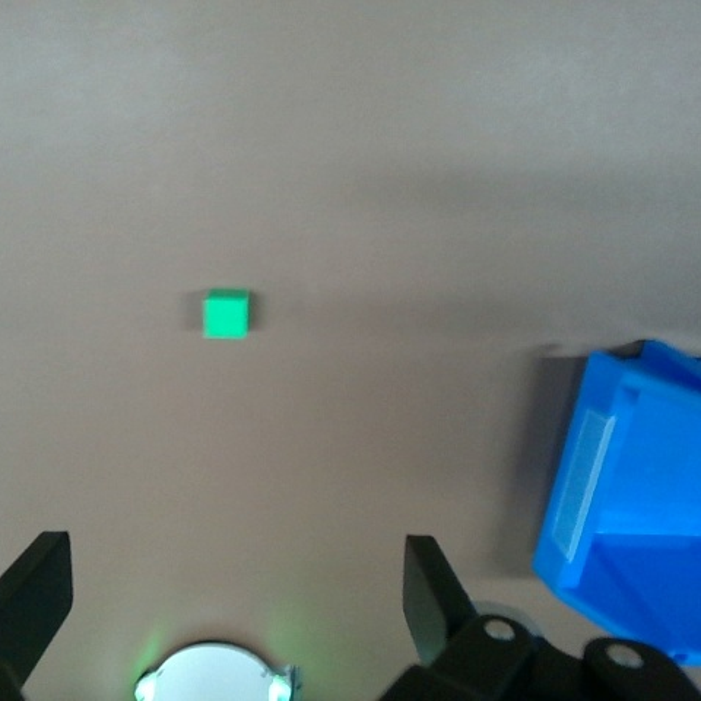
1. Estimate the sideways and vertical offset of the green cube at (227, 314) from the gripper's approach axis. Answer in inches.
It's 1.2 in to the left and 2.7 in up in the gripper's frame.
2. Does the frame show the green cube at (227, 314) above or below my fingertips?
The green cube at (227, 314) appears above the fingertips in the frame.
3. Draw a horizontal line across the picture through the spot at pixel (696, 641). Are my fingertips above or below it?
The fingertips appear above the spot at pixel (696, 641) in the picture.
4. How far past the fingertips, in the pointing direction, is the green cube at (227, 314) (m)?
0.322 m in the pointing direction.
